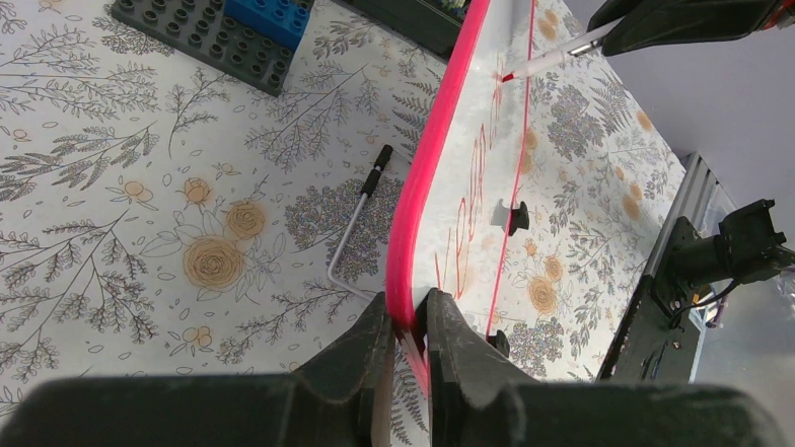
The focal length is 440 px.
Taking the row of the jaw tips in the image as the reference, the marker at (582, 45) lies above it.
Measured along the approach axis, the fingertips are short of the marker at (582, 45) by 158 mm.
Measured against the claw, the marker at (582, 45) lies right.
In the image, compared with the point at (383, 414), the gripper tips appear higher.
